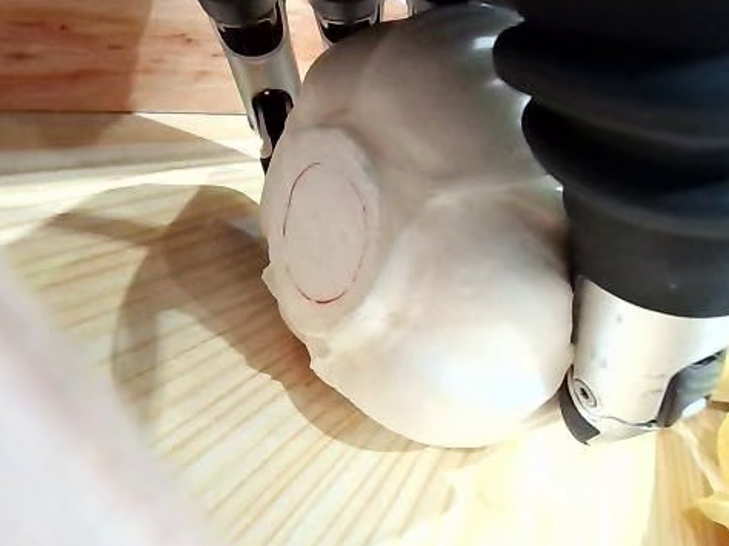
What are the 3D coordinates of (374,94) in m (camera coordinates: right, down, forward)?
(0.002, -0.039, 0.101)

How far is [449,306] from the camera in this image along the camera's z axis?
9.8 cm

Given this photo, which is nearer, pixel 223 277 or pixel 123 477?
pixel 123 477

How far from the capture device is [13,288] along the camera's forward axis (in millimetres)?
127

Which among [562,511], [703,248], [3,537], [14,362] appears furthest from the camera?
[562,511]

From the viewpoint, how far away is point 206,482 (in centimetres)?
10.9

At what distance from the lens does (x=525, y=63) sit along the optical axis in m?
0.06

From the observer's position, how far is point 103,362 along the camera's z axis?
12.1cm

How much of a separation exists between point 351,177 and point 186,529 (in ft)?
0.27

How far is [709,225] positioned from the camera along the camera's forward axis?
0.06 meters

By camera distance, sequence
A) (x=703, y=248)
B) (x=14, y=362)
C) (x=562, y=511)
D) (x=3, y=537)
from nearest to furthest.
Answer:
(x=703, y=248), (x=3, y=537), (x=14, y=362), (x=562, y=511)

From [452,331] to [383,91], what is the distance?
0.05 meters

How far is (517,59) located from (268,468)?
0.10m

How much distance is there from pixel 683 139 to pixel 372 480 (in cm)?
10.6

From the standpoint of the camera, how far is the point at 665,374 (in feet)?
0.29

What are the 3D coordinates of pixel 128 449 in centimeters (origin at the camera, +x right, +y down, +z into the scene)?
(-5.1, 3.9, 10.9)

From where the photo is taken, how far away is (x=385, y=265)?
9.9cm

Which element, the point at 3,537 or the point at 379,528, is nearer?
the point at 3,537

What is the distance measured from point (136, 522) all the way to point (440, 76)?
110mm

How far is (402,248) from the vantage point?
0.10 m

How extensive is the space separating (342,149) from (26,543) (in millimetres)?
97

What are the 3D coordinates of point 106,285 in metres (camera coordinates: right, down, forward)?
(-0.071, 0.003, 0.137)

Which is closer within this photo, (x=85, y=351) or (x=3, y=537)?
(x=3, y=537)
